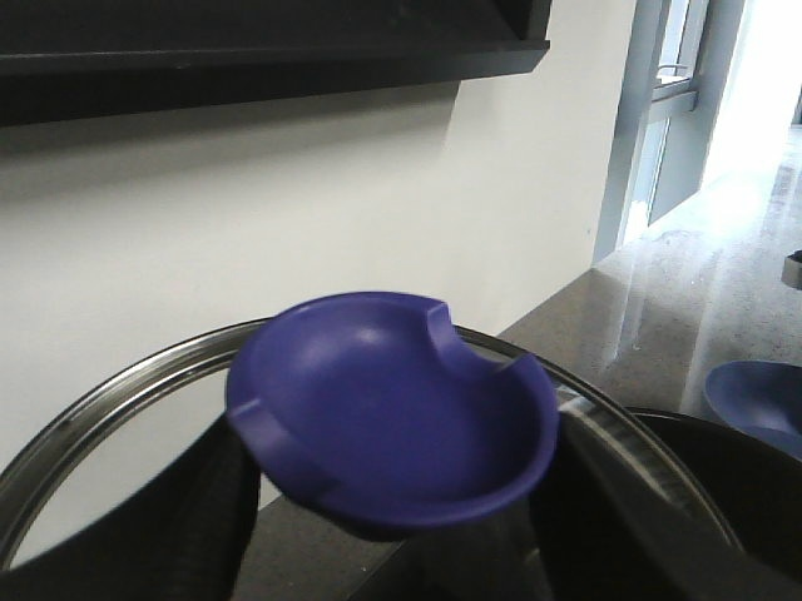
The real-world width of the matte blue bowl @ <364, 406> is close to 5.7 cm.
